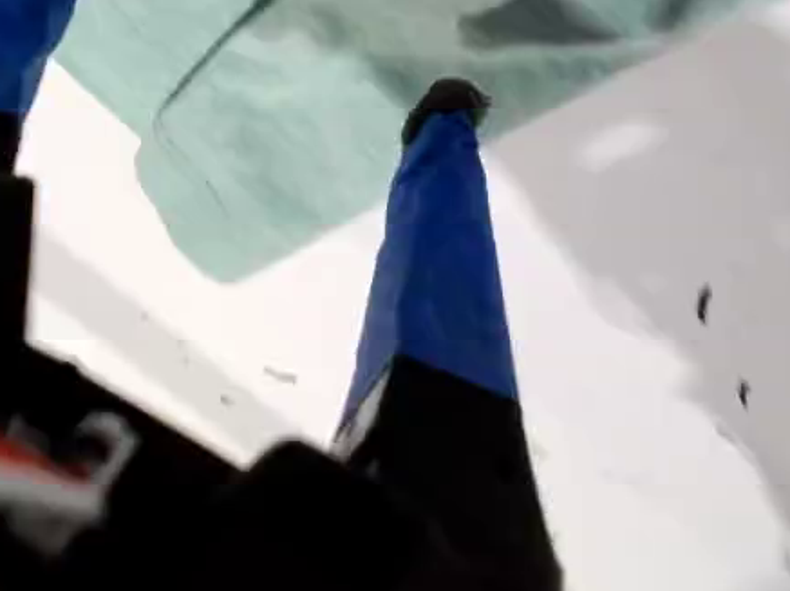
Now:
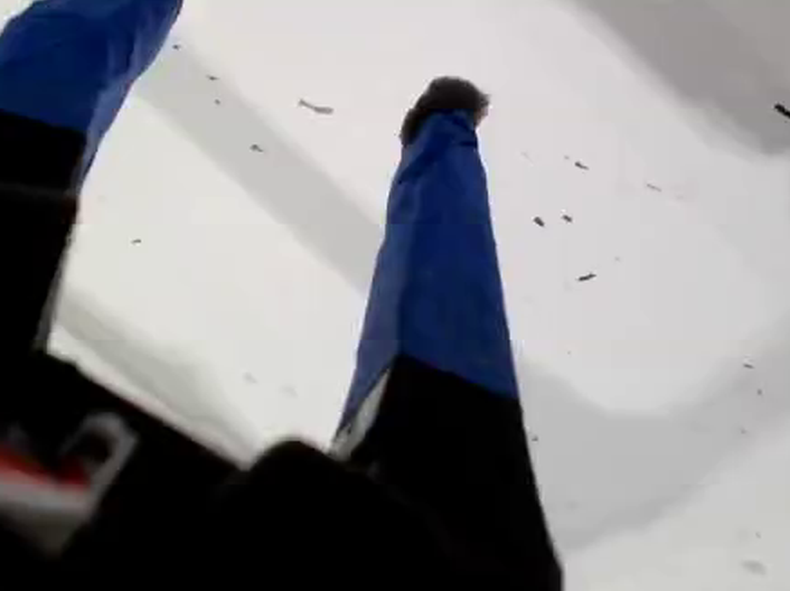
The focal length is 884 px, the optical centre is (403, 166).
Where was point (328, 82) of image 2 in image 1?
[292, 357]
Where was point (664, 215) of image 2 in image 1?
[620, 494]
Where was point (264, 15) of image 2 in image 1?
[228, 301]
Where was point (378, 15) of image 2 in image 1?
[335, 312]
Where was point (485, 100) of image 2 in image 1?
hidden
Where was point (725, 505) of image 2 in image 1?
out of view
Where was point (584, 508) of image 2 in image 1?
out of view
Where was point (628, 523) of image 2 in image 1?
out of view
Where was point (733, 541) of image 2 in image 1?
out of view
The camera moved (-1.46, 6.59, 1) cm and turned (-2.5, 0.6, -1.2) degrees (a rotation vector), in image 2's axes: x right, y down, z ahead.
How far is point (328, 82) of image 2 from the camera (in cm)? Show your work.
In image 1: (292, 357)
Lens distortion: small
With the camera's turn undone = (292, 357) rotated by (2.5, -0.6, 1.2) degrees = (280, 315)
Disparity in y = 315 - 82 = 233 px
Pixels from centre = 315 - 166 = 149 px
Depth = (focal length * move down - pixels from centre * move ahead) / disparity = (884 * 6.59 - 149 * 1) / 233 = (5825.56 - 149) / 233 = 5676.56 / 233 = 24.4 cm
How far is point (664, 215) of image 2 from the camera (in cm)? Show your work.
In image 1: (620, 494)
Lens distortion: small
With the camera's turn undone = (620, 494) rotated by (2.5, -0.6, 1.2) degrees = (601, 454)
Disparity in y = 454 - 215 = 239 px
Pixels from centre = 454 - 166 = 288 px
Depth = (focal length * move down - pixels from centre * move ahead) / disparity = (884 * 6.59 - 288 * 1) / 239 = (5825.56 - 288) / 239 = 5537.56 / 239 = 23.2 cm
